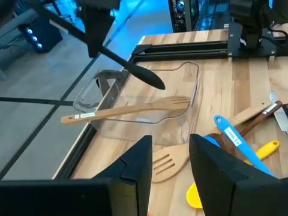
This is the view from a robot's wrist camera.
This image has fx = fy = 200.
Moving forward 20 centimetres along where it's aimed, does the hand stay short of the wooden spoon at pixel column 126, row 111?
Yes.
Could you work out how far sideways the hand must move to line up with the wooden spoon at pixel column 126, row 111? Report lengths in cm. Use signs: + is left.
7.0
